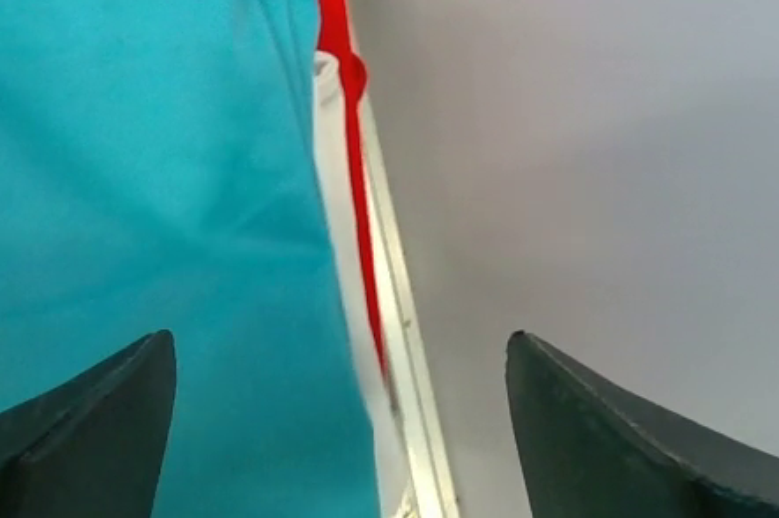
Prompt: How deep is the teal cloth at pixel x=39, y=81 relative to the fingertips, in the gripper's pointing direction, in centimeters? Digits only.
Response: 6.9

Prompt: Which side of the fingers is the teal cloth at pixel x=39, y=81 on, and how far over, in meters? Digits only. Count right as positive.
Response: -0.078

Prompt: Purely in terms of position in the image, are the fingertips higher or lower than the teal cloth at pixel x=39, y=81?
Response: lower

